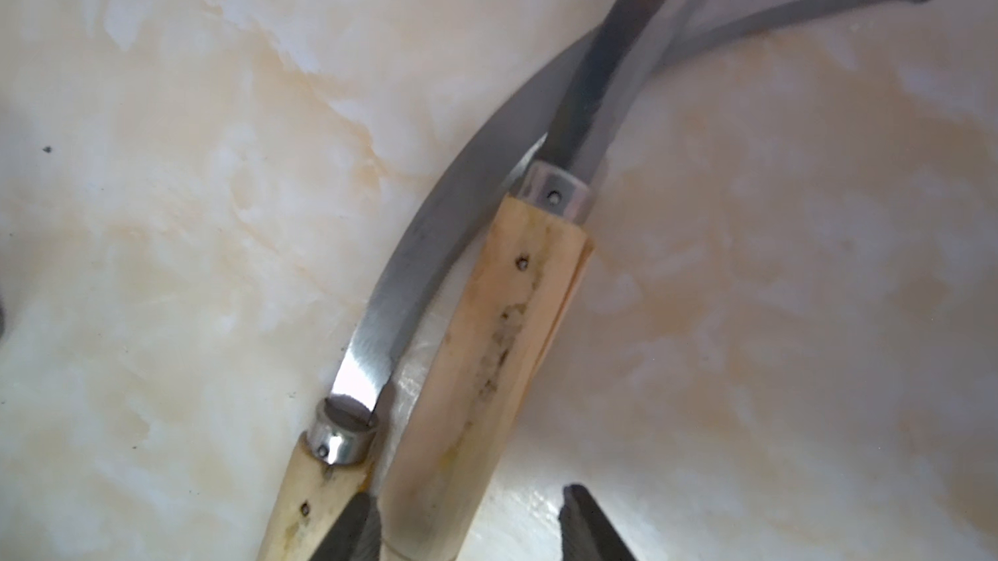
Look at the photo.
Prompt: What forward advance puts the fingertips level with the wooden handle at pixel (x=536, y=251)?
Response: Roughly 2.1 centimetres

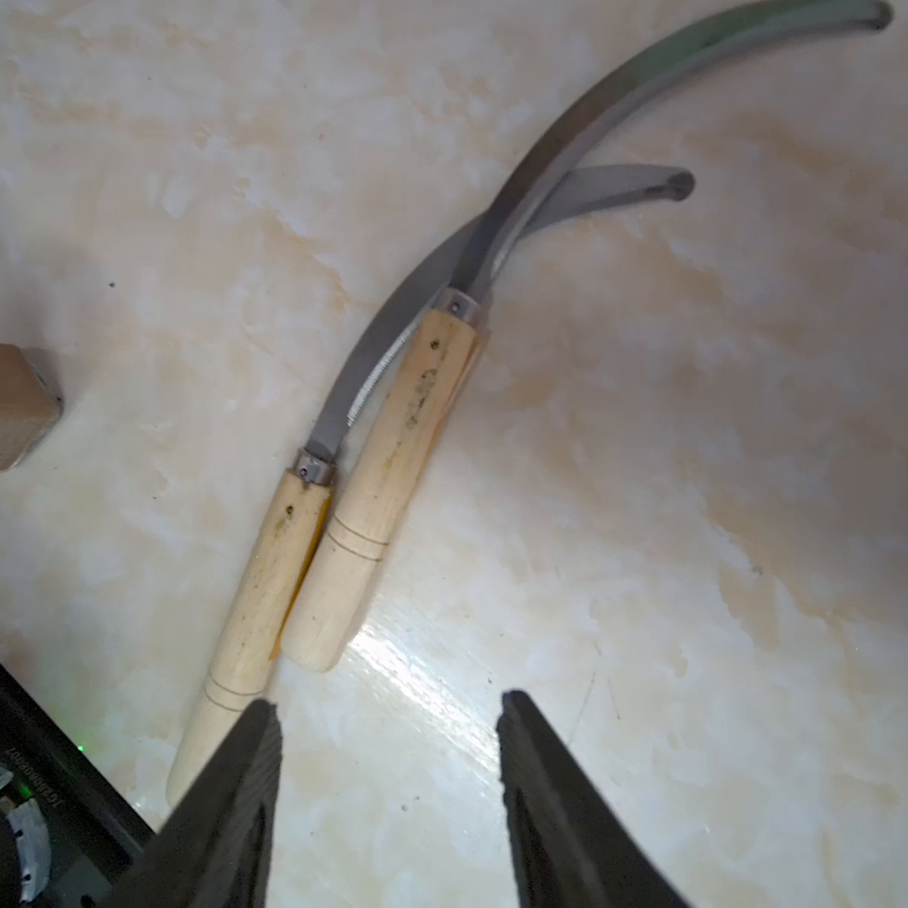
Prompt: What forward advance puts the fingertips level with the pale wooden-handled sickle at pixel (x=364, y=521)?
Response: Roughly 8.3 centimetres

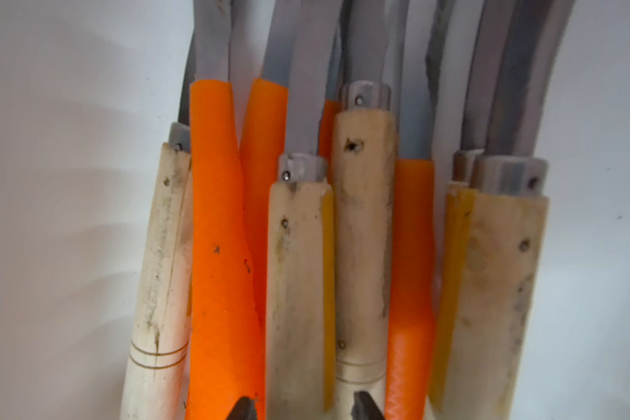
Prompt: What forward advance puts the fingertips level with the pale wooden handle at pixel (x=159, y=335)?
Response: Roughly 3.4 centimetres

